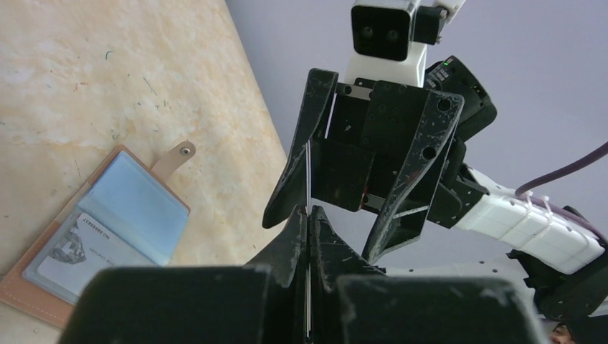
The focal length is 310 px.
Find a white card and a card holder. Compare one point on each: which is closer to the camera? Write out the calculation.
White card: pixel (89, 250), depth ≈ 23.2 cm
Card holder: pixel (130, 211), depth ≈ 27.6 cm
Depths: 23.2 < 27.6
Closer: white card
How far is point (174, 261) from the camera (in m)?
0.32
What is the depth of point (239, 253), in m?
0.43
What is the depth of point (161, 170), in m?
0.34
